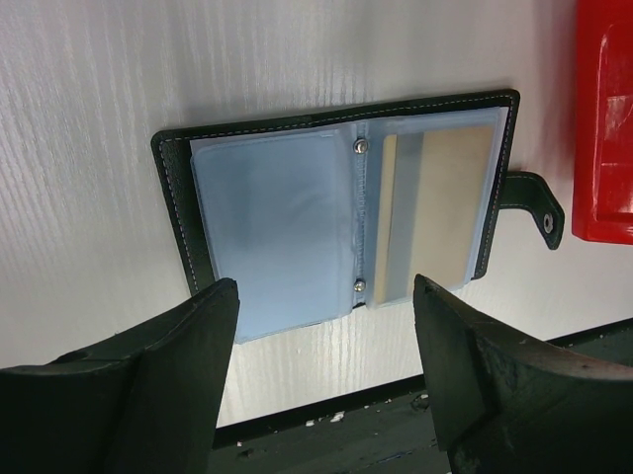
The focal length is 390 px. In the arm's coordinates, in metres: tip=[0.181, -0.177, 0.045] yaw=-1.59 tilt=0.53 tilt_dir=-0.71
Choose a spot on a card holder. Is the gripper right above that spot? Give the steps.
Card holder: at (321, 209)
Where the gripper would land: (304, 256)
Gap right in the picture ≈ 0.009 m
Gap up in the picture ≈ 0.021 m
Picture right, in the arm's axes = (cos(yaw), sin(yaw)) = (cos(-1.59), sin(-1.59)) = (-0.019, -1.000)
Picture up, in the arm's axes = (-sin(yaw), cos(yaw)) = (1.000, -0.019)
Move = gap right · picture right + gap up · picture up = 0.009 · (-0.019, -1.000) + 0.021 · (1.000, -0.019) = (0.021, -0.009) m
New position = tip + move = (0.181, -0.177) + (0.021, -0.009) = (0.202, -0.186) m
Distance to move = √(0.021² + (-0.009)²) = 0.023 m
Lined up (within 0.02 m)? 0.023 ≥ 0.02, so no
